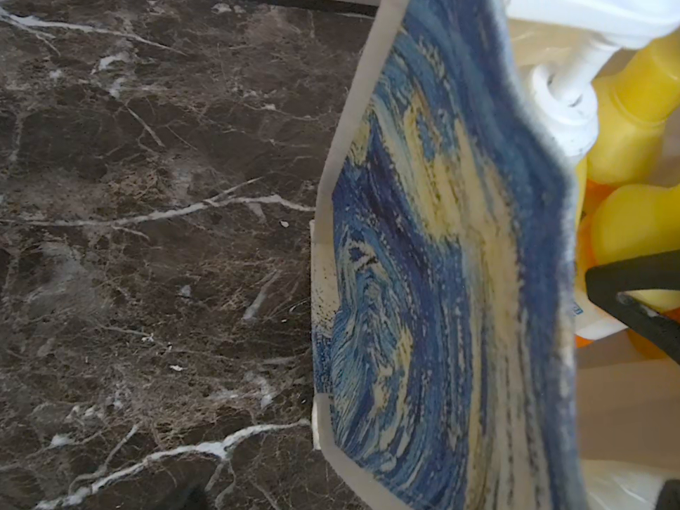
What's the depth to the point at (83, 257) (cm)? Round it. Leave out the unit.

36

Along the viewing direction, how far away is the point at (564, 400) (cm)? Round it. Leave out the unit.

7

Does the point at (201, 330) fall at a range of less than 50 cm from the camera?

yes

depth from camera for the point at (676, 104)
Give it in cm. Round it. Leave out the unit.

17

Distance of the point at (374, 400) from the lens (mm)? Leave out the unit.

197

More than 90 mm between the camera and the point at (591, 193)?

yes

